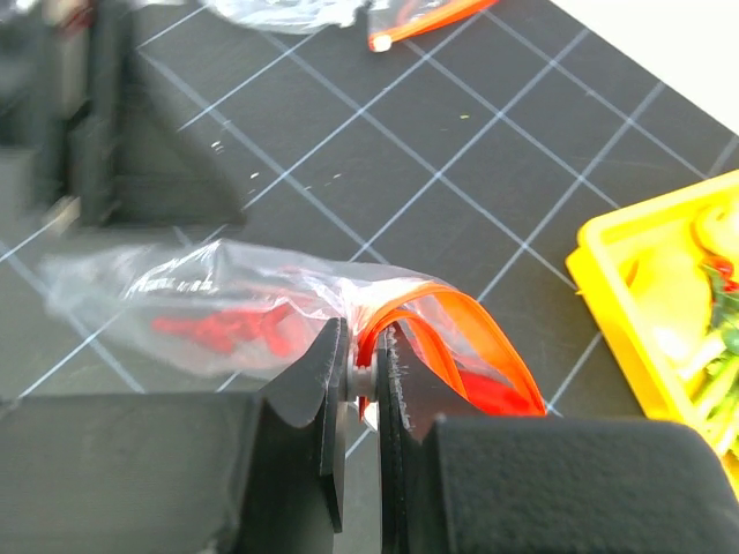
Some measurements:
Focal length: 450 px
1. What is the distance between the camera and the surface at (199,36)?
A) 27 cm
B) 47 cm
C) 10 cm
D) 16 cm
B
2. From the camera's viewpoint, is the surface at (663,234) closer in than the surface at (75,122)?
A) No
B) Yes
A
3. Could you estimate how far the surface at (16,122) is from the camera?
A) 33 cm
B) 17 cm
B
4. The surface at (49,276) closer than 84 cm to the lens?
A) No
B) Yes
B
